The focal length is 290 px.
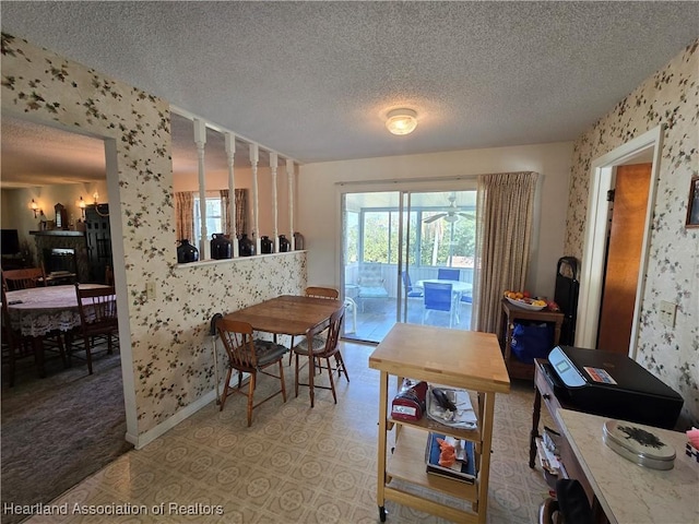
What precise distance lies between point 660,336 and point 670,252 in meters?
0.45

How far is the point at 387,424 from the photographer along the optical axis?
151cm

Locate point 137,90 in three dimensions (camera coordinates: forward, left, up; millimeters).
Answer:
(1917, 1416, 1147)

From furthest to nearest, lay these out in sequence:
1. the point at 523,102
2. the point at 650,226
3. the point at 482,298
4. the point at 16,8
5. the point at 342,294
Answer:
the point at 342,294 → the point at 482,298 → the point at 523,102 → the point at 650,226 → the point at 16,8

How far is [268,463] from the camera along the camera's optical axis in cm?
190

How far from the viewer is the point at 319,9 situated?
1.22m

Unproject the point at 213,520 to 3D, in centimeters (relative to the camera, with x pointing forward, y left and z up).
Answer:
(153, 72, -137)

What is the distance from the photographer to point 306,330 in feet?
7.43

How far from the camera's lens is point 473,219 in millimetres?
3400

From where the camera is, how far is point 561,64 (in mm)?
1608

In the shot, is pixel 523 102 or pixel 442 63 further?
pixel 523 102

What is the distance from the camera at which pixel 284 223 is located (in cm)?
423

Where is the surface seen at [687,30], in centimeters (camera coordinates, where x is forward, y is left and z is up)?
(133, -157, 108)

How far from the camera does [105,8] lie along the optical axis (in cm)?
123

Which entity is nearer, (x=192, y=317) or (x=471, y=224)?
(x=192, y=317)

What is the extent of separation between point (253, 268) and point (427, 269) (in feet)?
6.93

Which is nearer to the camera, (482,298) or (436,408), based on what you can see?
(436,408)

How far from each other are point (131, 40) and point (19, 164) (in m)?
4.43

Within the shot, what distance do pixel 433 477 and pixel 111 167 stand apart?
2648mm

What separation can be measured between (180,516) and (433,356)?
5.26 ft

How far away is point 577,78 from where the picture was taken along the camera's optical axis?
1.75m

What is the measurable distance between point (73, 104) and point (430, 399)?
2603mm

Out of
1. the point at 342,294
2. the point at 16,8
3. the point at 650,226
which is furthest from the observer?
the point at 342,294
